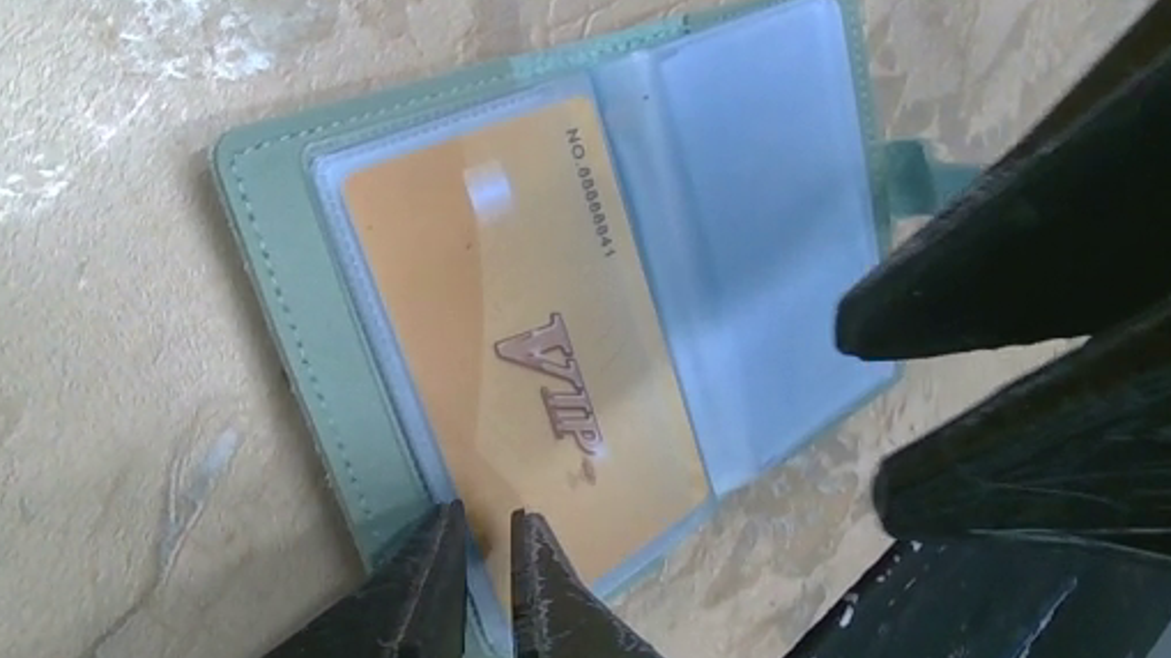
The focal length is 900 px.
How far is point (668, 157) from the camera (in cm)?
17.8
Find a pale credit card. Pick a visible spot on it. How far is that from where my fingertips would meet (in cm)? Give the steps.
Where the fingertips would meet: pixel (485, 531), depth ≈ 14.8 cm
Pale credit card: pixel (491, 231), depth ≈ 15.5 cm
Forward = object depth − fingertip depth = 15.5 − 14.8 = 0.7 cm
Right of the fingertips ≈ 0.1 cm
Down from the fingertips ≈ -5.1 cm
Straight-line distance = √(forward² + right² + down²) = √(0.7² + 0.1² + (-5.1)²) = 5.1 cm
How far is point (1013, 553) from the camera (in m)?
0.278
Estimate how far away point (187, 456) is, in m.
0.141
